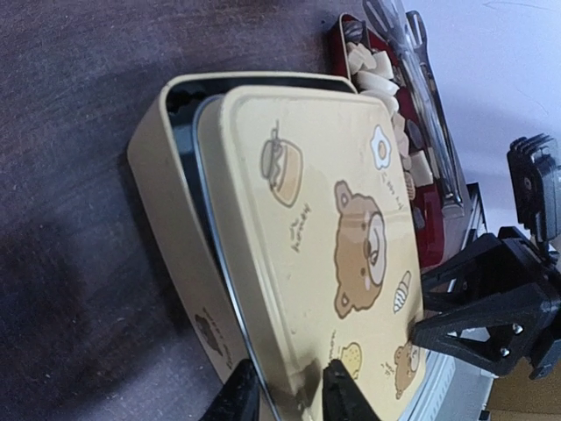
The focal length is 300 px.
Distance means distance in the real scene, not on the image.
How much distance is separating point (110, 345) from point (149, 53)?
140 mm

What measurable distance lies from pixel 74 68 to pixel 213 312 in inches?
4.89

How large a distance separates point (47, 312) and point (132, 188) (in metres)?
0.065

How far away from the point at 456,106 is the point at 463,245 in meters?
0.260

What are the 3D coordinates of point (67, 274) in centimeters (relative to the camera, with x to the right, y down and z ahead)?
(-8.8, 2.2, 9.4)

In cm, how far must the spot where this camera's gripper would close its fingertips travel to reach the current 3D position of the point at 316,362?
1.1

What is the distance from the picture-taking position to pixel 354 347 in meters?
0.109

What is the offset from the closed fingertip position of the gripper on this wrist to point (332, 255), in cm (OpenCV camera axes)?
(1.4, -4.1, 0.7)

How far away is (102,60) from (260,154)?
0.340 ft

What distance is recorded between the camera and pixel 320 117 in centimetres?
10.0

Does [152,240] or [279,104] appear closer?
[279,104]

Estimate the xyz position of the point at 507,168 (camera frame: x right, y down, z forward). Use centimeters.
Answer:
(43.0, -10.0, 46.6)

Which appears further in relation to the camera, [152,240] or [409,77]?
[409,77]

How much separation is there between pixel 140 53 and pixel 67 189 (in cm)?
7.7

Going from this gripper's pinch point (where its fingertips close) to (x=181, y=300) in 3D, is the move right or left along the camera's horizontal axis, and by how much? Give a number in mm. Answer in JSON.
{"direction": "left", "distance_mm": 49}

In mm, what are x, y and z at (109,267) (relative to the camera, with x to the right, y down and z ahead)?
(-74, 20, 106)

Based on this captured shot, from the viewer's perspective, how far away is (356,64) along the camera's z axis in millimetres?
217

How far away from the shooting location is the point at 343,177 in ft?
0.354

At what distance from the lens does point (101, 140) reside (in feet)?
0.354

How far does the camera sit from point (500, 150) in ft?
1.491

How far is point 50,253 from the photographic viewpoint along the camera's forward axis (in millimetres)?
90

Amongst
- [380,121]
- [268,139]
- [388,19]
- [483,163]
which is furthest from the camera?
[483,163]

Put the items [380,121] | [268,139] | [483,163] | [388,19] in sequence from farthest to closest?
[483,163] → [388,19] → [380,121] → [268,139]

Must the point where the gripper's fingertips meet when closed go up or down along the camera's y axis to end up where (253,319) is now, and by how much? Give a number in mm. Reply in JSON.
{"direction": "up", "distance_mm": 25}

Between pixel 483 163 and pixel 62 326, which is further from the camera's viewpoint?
pixel 483 163

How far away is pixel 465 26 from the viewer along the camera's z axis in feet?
1.236

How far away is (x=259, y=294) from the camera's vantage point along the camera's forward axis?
0.077 m
